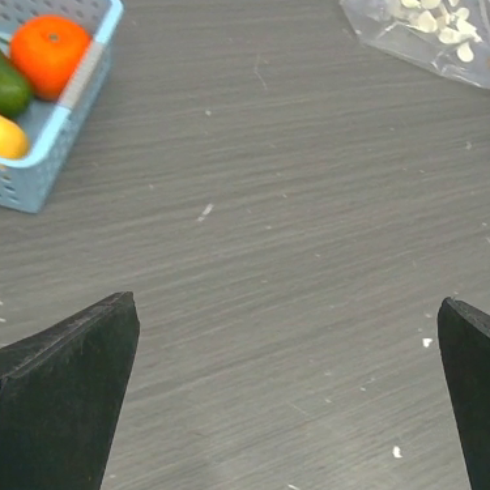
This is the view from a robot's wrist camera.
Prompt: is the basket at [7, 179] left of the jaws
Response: Yes.

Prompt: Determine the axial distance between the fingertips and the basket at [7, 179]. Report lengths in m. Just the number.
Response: 0.202

